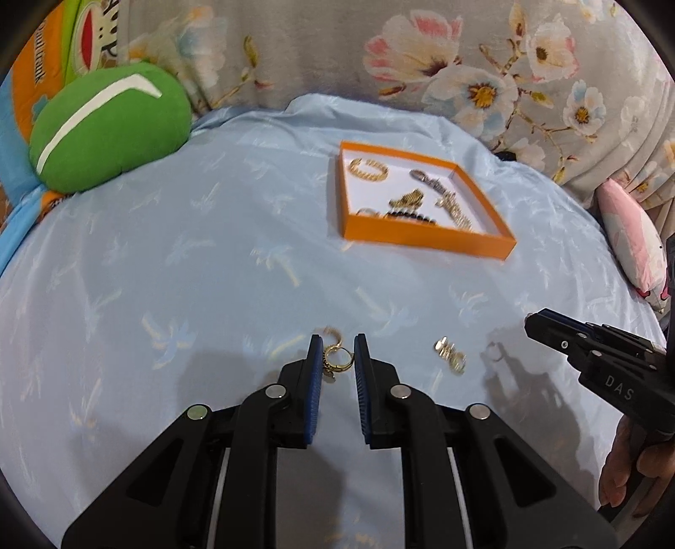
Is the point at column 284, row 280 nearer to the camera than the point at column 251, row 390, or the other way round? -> the point at column 251, row 390
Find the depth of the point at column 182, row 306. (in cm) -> 16.9cm
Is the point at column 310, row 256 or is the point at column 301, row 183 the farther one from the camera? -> the point at column 301, row 183
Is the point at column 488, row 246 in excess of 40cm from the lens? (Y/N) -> N
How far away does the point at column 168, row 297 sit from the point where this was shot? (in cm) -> 17.2cm
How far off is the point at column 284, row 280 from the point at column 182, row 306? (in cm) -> 8.4cm
